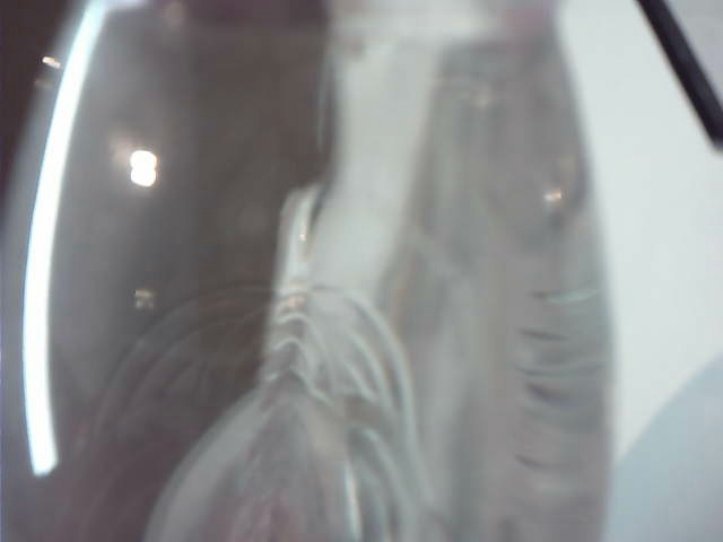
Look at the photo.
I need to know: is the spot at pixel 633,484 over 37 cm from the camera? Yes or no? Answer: no
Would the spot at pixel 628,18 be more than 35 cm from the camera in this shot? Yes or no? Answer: no
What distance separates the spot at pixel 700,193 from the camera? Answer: 15.8 cm
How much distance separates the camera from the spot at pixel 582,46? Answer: 21.0 cm
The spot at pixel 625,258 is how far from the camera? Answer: 18.6 cm
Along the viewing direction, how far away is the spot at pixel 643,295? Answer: 17.8 cm
